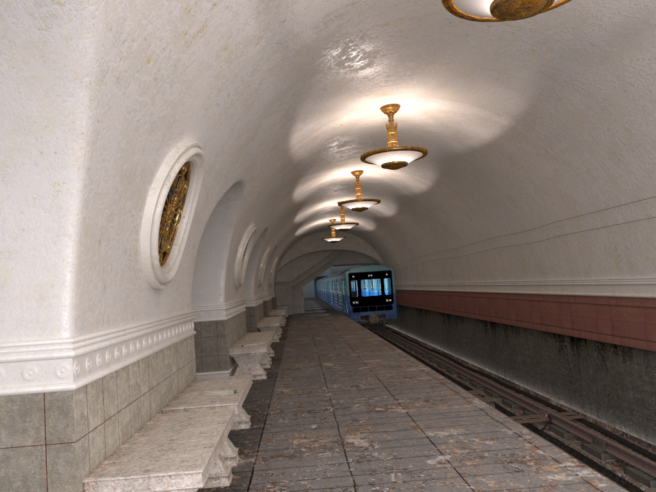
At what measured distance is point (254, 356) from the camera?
8947 mm

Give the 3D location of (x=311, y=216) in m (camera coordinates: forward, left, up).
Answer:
(19.76, 0.59, 1.04)

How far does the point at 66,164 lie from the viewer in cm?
280

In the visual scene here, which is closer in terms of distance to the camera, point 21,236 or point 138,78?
point 21,236

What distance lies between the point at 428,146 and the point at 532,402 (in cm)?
486

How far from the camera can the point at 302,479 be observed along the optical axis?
13.7 ft

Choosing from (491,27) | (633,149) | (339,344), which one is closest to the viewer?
(491,27)

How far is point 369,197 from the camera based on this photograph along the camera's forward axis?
56.1ft

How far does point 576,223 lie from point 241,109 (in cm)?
572

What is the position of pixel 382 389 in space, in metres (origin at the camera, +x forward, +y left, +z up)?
(7.39, -0.71, -1.87)

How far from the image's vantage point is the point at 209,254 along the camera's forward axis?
8.81 m

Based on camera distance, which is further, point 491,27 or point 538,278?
point 538,278

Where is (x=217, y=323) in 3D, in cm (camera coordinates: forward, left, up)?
(883, 172, -121)

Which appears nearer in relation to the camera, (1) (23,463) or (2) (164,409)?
(1) (23,463)

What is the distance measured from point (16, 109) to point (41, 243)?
663mm

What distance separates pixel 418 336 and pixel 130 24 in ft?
66.6

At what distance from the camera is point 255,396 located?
24.6 feet

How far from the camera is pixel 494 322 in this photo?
43.7 ft

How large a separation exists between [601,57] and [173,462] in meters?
5.44

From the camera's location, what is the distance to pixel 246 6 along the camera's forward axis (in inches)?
150

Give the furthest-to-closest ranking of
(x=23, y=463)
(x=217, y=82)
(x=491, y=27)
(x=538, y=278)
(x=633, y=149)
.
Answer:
(x=538, y=278), (x=633, y=149), (x=491, y=27), (x=217, y=82), (x=23, y=463)

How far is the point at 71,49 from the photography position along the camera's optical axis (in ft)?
8.18

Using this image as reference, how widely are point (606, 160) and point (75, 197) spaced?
21.2ft
